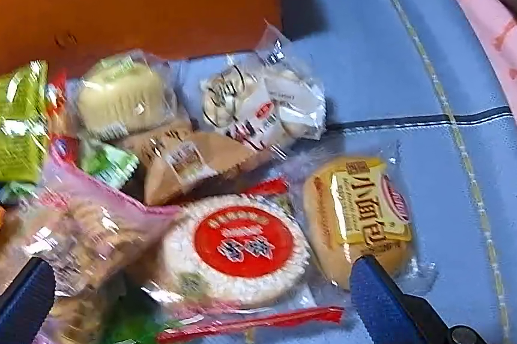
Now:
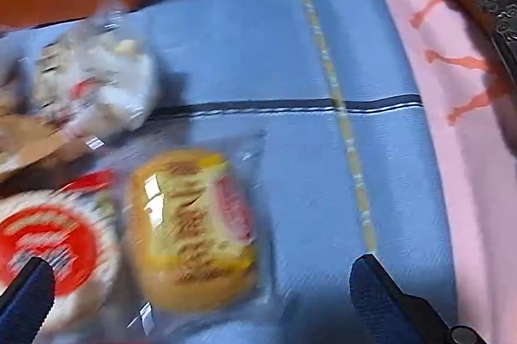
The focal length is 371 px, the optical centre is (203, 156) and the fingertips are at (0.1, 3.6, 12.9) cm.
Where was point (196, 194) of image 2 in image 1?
[369, 186]
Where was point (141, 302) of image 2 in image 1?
[324, 278]
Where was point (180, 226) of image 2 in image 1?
[360, 211]
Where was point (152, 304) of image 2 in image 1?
[339, 276]
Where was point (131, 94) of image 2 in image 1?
[304, 114]
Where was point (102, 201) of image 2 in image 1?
[281, 203]
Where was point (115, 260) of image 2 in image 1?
[305, 245]
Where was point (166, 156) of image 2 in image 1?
[336, 161]
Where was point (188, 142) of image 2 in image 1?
[344, 152]
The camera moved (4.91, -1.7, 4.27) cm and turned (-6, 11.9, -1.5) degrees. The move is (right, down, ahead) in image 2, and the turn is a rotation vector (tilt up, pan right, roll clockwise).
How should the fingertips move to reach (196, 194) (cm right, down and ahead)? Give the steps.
Match in image 1: (369, 186)
Lens distortion: too large to triangulate
Depth ≈ 14.6 cm
Right of the camera = (x - centre x) * depth / focal length = (196 - 203) * 14.6 / 371 = -0.3 cm
Down from the camera = (y - centre y) * depth / focal length = (194 - 156) * 14.6 / 371 = 1.5 cm
From the fingertips = (right, down, depth) - fingertips = (-0.3, 1.5, 14.6) - (0.1, 3.6, 12.9) = (-0.4, -2.1, 1.7) cm
Is that point where the fingertips would close? no
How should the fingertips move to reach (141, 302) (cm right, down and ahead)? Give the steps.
Match in image 1: (324, 278)
Lens distortion: too large to triangulate
Depth ≈ 15.0 cm
Right of the camera ≈ -2.7 cm
Down from the camera ≈ 6.3 cm
From the fingertips = (right, down, depth) - fingertips = (-2.7, 6.3, 15.0) - (0.1, 3.6, 12.9) = (-2.8, 2.7, 2.1) cm
Is that point where the fingertips would close? no
